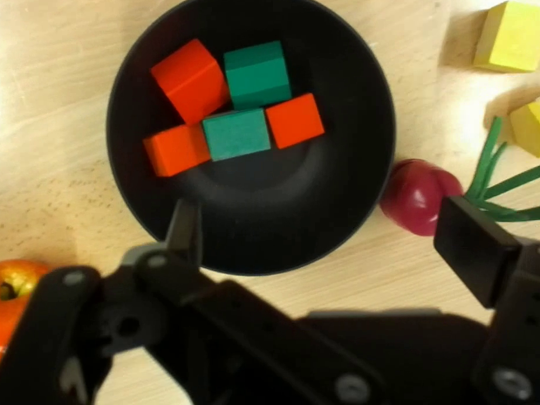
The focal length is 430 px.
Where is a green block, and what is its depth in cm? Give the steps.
Pixel: (237, 134)
Opposite edges: (206, 140), (267, 128)
Span in pixels = sqrt((267 - 206)^2 + (140 - 128)^2) = 62 px
Real span: about 3.9 cm
Depth = focal length * real span / span in pixels = 430 * 3.9 / 62 = 27.0 cm
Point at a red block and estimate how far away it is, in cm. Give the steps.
Pixel: (187, 73)
Opposite edges: (173, 53), (214, 111)
Span in pixels = sqrt((214 - 173)^2 + (111 - 53)^2) = 71 px
Real span: about 4.2 cm
Depth = focal length * real span / span in pixels = 430 * 4.2 / 71 = 25.4 cm
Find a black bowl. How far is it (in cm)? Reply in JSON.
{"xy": [286, 199], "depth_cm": 32.7}
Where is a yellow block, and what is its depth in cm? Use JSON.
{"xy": [518, 22], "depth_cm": 27.9}
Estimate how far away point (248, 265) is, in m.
0.282
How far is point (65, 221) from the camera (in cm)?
33.2
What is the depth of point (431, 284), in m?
0.357
